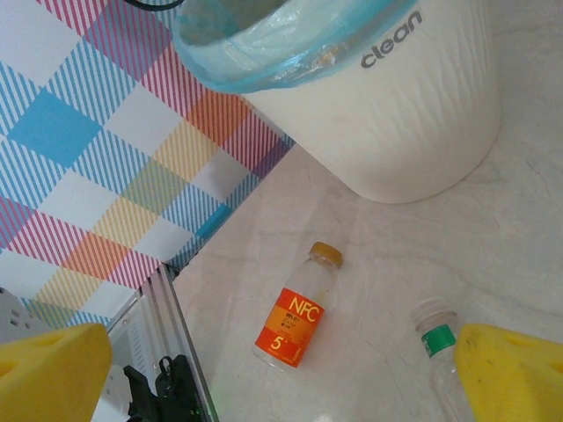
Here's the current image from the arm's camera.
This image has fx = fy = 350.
How far should the fingers shift up or down, in the wrist frame, to be in line with the white bin @ (396, 113)?
=> 0.018 metres up
Sideways adjustment for the white bin @ (396, 113)?
=> 0.099 metres right
Along the direction of approach, how far does the white bin @ (396, 113) lie ahead of the tips?
=> approximately 0.236 metres
